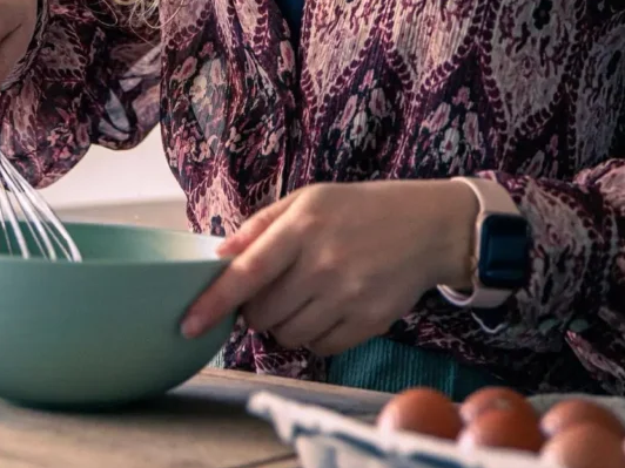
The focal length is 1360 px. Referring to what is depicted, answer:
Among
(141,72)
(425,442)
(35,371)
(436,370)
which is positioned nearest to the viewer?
(425,442)

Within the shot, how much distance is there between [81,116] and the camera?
4.03 feet

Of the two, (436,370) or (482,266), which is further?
(436,370)

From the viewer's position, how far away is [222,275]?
2.37ft

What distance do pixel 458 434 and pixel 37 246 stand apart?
1.39 ft

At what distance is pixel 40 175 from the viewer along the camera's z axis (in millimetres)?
1260

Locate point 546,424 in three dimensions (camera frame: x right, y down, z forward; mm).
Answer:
(99, 81, 578)

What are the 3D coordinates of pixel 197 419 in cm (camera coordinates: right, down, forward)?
(-6, 10, 76)

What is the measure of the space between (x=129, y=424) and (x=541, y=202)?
263 mm

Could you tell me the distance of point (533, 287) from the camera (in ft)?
2.54

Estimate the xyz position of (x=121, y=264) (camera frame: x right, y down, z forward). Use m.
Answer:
(-0.10, 0.02, 0.69)

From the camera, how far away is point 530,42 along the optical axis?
948 mm

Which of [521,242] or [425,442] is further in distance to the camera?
[521,242]

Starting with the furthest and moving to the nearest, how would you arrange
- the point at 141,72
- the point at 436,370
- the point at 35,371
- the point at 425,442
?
the point at 141,72
the point at 436,370
the point at 35,371
the point at 425,442

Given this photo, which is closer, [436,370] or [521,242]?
[521,242]

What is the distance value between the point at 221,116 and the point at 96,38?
177 millimetres

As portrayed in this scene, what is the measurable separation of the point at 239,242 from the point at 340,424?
201mm

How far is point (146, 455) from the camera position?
2.17ft

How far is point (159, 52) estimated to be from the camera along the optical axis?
1233 millimetres

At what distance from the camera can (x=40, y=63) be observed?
1.18 meters

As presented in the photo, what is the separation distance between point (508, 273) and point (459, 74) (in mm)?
237

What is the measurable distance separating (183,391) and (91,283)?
0.17 meters

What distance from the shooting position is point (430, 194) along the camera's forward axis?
75cm
